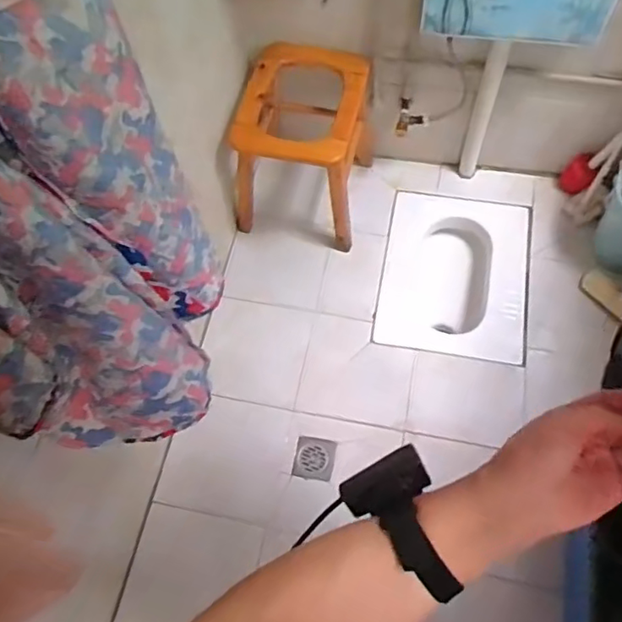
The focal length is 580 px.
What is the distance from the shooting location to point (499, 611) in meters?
1.271

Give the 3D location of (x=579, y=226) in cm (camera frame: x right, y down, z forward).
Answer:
(75.7, -23.7, 163.2)

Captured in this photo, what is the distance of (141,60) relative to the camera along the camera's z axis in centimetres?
101.7

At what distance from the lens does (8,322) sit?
58.4cm

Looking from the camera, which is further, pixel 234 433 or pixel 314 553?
pixel 234 433

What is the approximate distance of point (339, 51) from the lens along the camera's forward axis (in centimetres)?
147.4

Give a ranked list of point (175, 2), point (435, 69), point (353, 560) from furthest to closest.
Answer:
point (435, 69) > point (175, 2) > point (353, 560)

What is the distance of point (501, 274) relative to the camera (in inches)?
63.25

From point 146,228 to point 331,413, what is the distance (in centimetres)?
83.1

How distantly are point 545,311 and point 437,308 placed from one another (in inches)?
11.98

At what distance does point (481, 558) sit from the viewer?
1.296 feet

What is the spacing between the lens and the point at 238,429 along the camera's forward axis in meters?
1.333

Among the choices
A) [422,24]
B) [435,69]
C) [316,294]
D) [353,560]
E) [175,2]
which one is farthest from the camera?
[316,294]

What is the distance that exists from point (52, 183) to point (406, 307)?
1.196 m

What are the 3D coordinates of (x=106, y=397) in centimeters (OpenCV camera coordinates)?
(-27.0, 11.5, 76.6)

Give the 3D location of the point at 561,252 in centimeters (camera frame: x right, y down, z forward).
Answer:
(68.8, -16.1, 158.9)

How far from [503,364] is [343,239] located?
0.530m

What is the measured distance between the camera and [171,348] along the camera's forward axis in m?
0.771

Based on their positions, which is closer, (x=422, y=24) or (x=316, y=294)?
(x=422, y=24)

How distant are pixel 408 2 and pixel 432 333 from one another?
2.723 ft

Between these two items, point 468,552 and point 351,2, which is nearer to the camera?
point 468,552

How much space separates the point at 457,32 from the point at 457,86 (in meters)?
0.199

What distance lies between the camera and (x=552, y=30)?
3.990 ft
